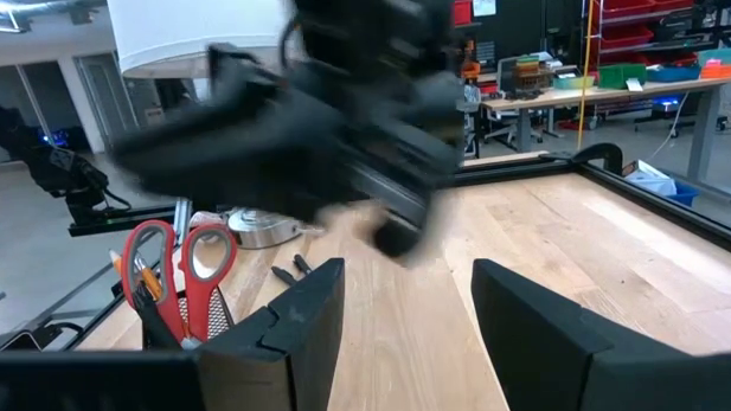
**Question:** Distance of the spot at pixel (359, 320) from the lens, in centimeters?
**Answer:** That's 39 cm.

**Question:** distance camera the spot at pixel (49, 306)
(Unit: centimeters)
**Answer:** Looks like 229 cm.

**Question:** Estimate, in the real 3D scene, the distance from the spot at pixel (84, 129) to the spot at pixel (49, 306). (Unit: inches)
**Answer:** 133 in or so.

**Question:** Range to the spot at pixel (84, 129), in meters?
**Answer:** Roughly 4.82 m.

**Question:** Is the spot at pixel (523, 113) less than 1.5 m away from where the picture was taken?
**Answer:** no

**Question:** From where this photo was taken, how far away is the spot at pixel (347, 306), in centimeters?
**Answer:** Around 42 cm.

